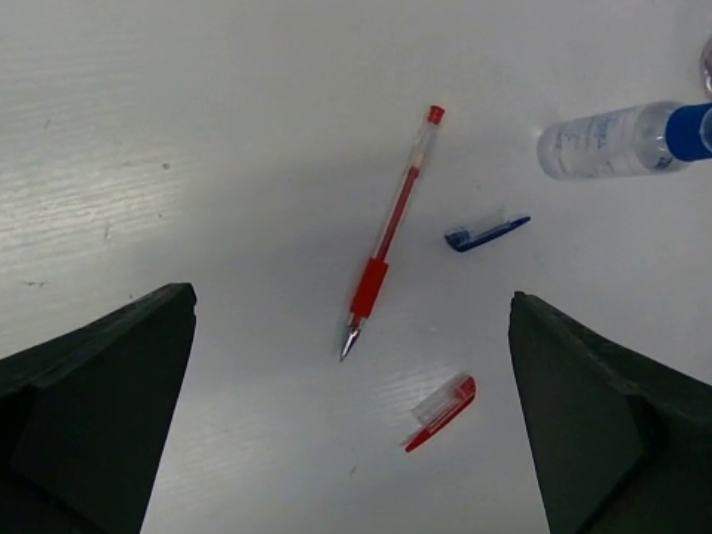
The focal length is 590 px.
1. Report the depth value at point [156, 27]. Answer in centimetres. Digits only.
26.2
2. I'd like the distance from the camera to point [118, 24]. Answer in centimetres. Digits only.
25.8
3. Point [309, 457] — depth (centimetres)? Digits only.
30.1
4. In terms of depth, which comes first from the camera: point [605, 496] or point [354, 488]?
point [605, 496]
5. Depth reading at point [434, 92] (centimetres)? Digits only.
29.7
6. So how far away from us is point [617, 329] in this picture (centimetres)? Digits only.
34.0
7. Estimate, in the real 3D scene, the distance from point [434, 92] to point [617, 329]. Answer in centimetres. Digits only.
17.5
